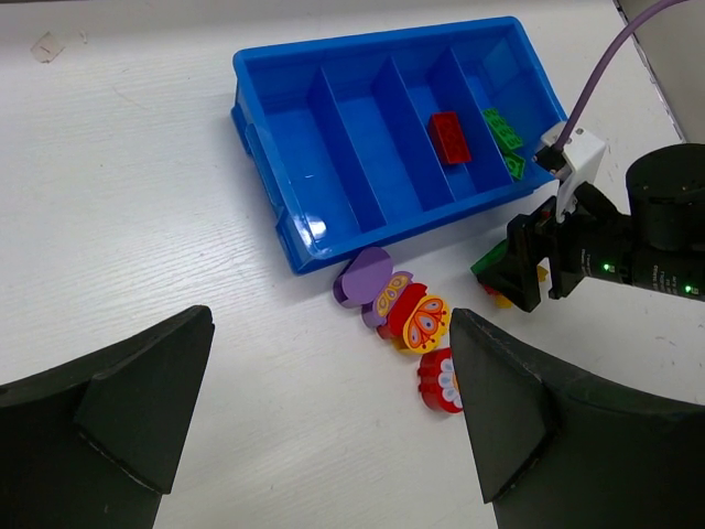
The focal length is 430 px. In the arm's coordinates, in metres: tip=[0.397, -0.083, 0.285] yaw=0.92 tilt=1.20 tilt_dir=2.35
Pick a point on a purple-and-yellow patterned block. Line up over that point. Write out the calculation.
Purple-and-yellow patterned block: at (392, 299)
Spot straight below the gripper: (243, 367)
Error right in the picture ≈ 0.136 m
Error up in the picture ≈ 0.066 m
Picture right, in the arm's axes = (cos(yaw), sin(yaw)) = (cos(0.92), sin(0.92)) = (0.606, 0.796)
Picture up, in the arm's axes = (-sin(yaw), cos(yaw)) = (-0.796, 0.606)
Move = error right × picture right + error up × picture up = 0.136 × (0.606, 0.796) + 0.066 × (-0.796, 0.606) = (0.030, 0.148) m
New position = tip + move = (0.397, -0.083) + (0.030, 0.148) = (0.427, 0.065) m
Distance to move = √(0.030² + 0.148²) = 0.151 m
Already lined up (within 0.02 m)? 0.151 ≥ 0.02, so no
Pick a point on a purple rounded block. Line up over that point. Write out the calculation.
Purple rounded block: at (364, 276)
Spot straight below the gripper: (243, 367)
Error right in the picture ≈ 0.106 m
Error up in the picture ≈ 0.087 m
Picture right, in the arm's axes = (cos(yaw), sin(yaw)) = (cos(0.92), sin(0.92)) = (0.606, 0.796)
Picture up, in the arm's axes = (-sin(yaw), cos(yaw)) = (-0.796, 0.606)
Move = error right × picture right + error up × picture up = 0.106 × (0.606, 0.796) + 0.087 × (-0.796, 0.606) = (-0.005, 0.137) m
New position = tip + move = (0.397, -0.083) + (-0.005, 0.137) = (0.392, 0.054) m
Distance to move = √((-0.005)² + 0.137²) = 0.137 m
Already lined up (within 0.02 m)? 0.137 ≥ 0.02, so no
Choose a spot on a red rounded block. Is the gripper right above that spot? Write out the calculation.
Red rounded block: at (438, 381)
Spot straight below the gripper: (243, 367)
Error right in the picture ≈ 0.185 m
Error up in the picture ≈ -0.011 m
Picture right, in the arm's axes = (cos(yaw), sin(yaw)) = (cos(0.92), sin(0.92)) = (0.606, 0.796)
Picture up, in the arm's axes = (-sin(yaw), cos(yaw)) = (-0.796, 0.606)
Move = error right × picture right + error up × picture up = 0.185 × (0.606, 0.796) + (-0.011) × (-0.796, 0.606) = (0.121, 0.141) m
New position = tip + move = (0.397, -0.083) + (0.121, 0.141) = (0.518, 0.058) m
Distance to move = √(0.121² + 0.141²) = 0.186 m
Lined up (within 0.02 m)? 0.186 ≥ 0.02, so no
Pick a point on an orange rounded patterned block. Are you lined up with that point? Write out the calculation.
Orange rounded patterned block: at (425, 323)
Spot straight below the gripper: (243, 367)
Error right in the picture ≈ 0.172 m
Error up in the picture ≈ 0.044 m
Picture right, in the arm's axes = (cos(yaw), sin(yaw)) = (cos(0.92), sin(0.92)) = (0.606, 0.796)
Picture up, in the arm's axes = (-sin(yaw), cos(yaw)) = (-0.796, 0.606)
Move = error right × picture right + error up × picture up = 0.172 × (0.606, 0.796) + 0.044 × (-0.796, 0.606) = (0.069, 0.164) m
New position = tip + move = (0.397, -0.083) + (0.069, 0.164) = (0.466, 0.081) m
Distance to move = √(0.069² + 0.164²) = 0.178 m
Lined up (within 0.02 m)? 0.178 ≥ 0.02, so no
